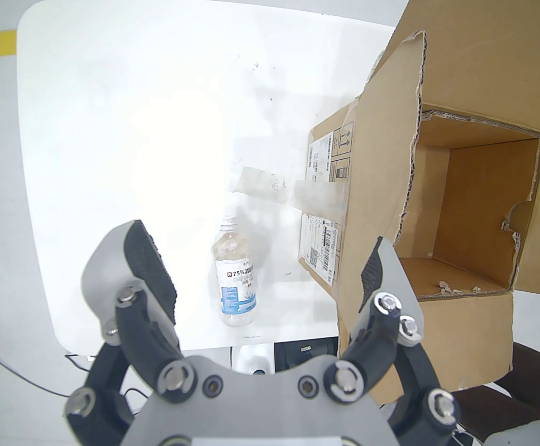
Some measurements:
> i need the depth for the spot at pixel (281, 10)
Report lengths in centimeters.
34.9 cm.
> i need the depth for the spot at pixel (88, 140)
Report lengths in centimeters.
32.9 cm.
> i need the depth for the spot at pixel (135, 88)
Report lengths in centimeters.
33.0 cm.
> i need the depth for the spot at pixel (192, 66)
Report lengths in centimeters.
33.9 cm.
